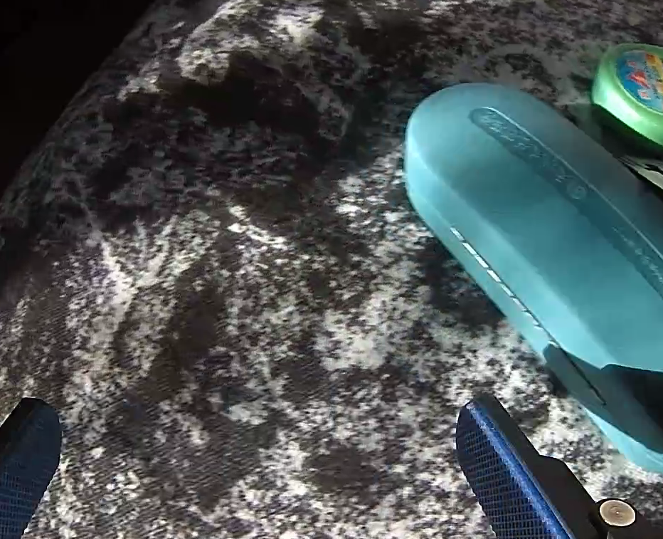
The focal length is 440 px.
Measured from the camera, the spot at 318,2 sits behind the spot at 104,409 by 0.103 m.
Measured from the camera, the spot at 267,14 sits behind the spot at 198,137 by 0.043 m.
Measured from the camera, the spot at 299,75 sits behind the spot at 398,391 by 0.079 m.
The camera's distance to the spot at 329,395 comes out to 0.162 m.
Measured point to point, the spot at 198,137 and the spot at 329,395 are 0.134 m apart.
